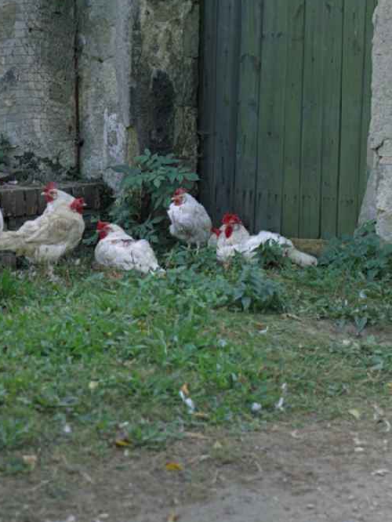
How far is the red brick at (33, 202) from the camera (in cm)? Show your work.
Edges: (33, 187), (34, 217)
Real size ≈ 20.4 cm
Size in the image = √((34 − 33)² + (217 − 187)²) = 30 px
Focal length ≈ 1070 px
Distance = focal length × real size ÷ size in the image = 1070 × 20.4 ÷ 30 = 727.6 cm
